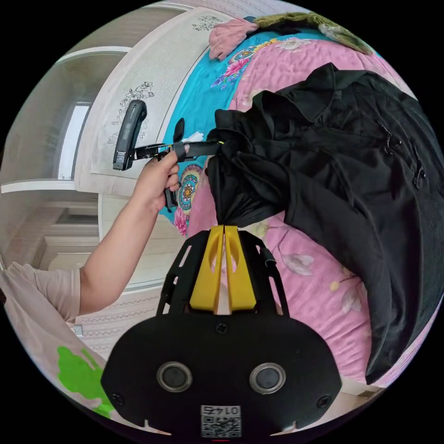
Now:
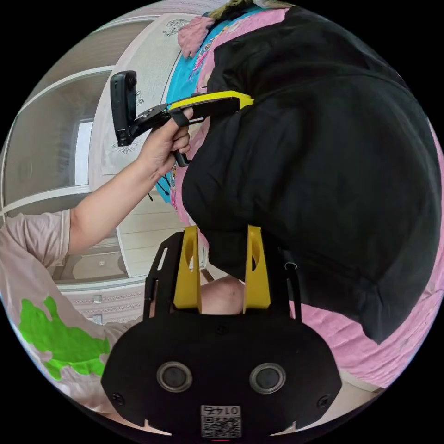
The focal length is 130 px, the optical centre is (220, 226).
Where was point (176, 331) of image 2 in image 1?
on the gripper
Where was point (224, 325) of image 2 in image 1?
on the gripper
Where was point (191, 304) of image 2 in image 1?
on the gripper
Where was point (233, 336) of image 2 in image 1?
on the gripper
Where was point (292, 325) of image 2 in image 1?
on the gripper
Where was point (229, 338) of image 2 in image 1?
on the gripper
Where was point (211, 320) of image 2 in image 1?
on the gripper
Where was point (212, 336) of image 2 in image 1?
on the gripper
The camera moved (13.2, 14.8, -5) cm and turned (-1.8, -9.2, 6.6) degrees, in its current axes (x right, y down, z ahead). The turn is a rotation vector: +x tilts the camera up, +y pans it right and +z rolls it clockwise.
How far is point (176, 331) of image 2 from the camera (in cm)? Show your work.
Same point in image 1: it moves with the camera, so can't triangulate
Estimated depth: about 4.2 cm
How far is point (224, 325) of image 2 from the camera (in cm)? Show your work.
Same point in image 1: it moves with the camera, so can't triangulate
Estimated depth: about 4.5 cm
